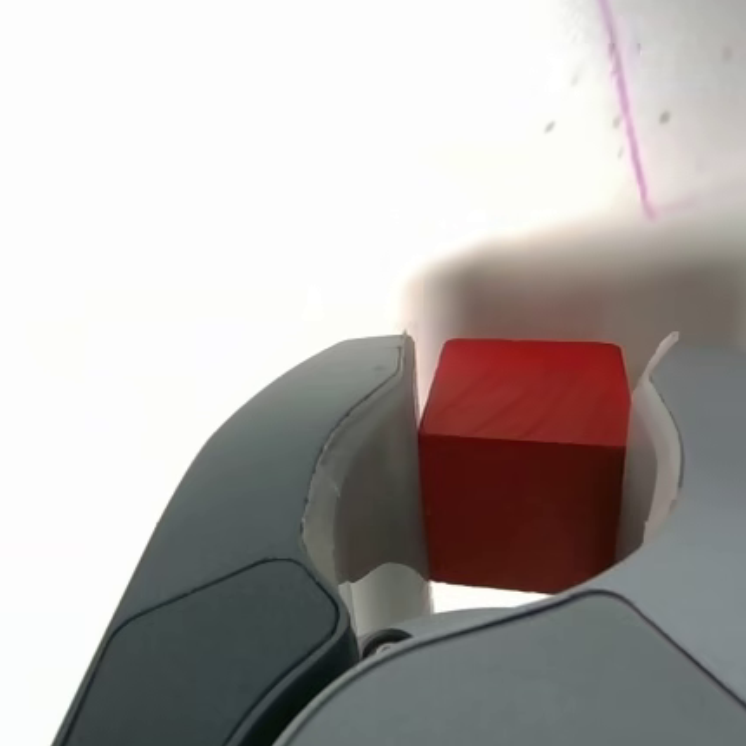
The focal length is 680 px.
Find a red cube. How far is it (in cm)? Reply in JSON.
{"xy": [524, 420], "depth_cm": 12.3}
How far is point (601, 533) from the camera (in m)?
0.122
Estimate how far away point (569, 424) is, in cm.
12.1
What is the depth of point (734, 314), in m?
0.154
